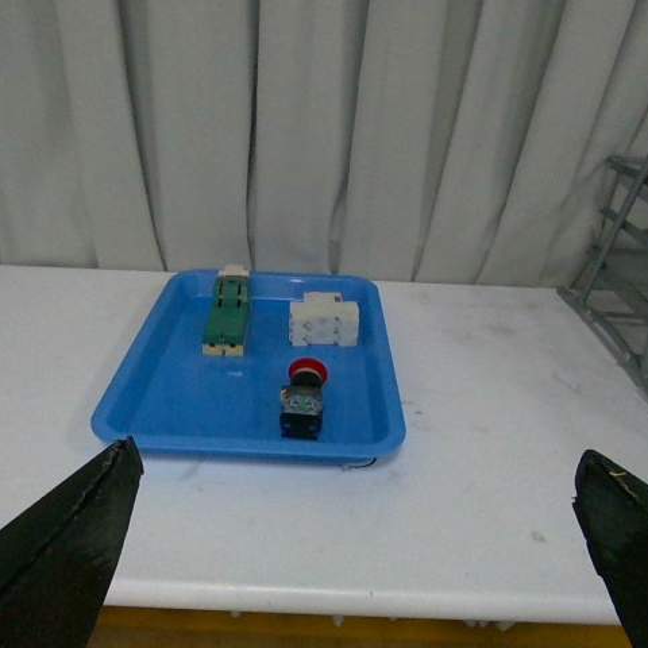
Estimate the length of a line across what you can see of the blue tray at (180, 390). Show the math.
Physical size ~ 25.9 cm
Edges: (126, 355), (394, 374)
Size in pixels = sqrt((394 - 126)**2 + (374 - 355)**2) = 269 px
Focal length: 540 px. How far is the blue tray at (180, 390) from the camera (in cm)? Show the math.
Depth = focal length * physical size / size in pixels = 540 * 25.9 / 269 = 52.0 cm
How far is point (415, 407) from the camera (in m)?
0.52
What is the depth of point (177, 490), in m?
0.42
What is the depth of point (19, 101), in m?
0.64
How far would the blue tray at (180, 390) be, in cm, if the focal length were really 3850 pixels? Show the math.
Depth = focal length * physical size / size in pixels = 3850 * 25.9 / 269 = 370.7 cm
